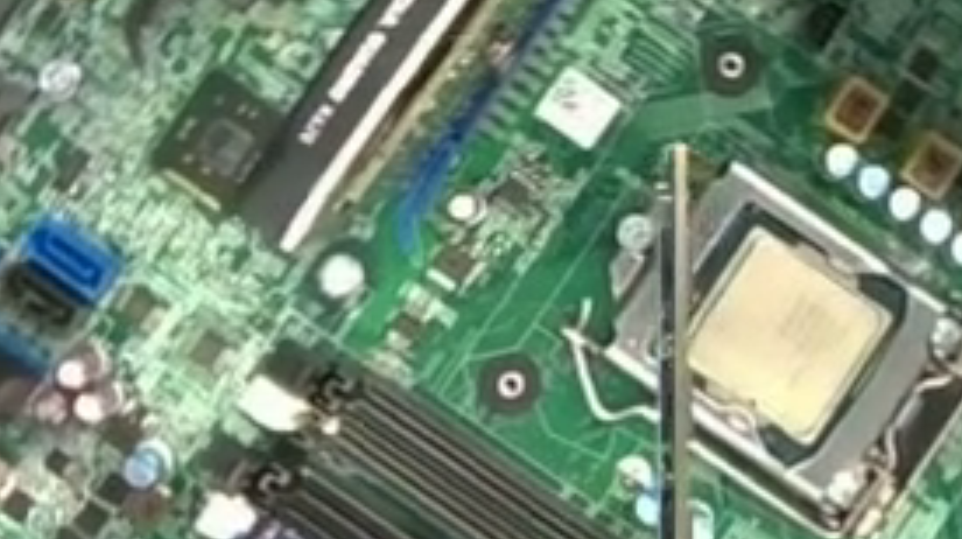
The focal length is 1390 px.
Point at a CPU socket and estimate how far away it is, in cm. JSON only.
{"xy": [834, 369], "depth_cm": 26.5}
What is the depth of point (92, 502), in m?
0.264
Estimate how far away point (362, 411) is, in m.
0.261
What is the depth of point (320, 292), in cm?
26.7
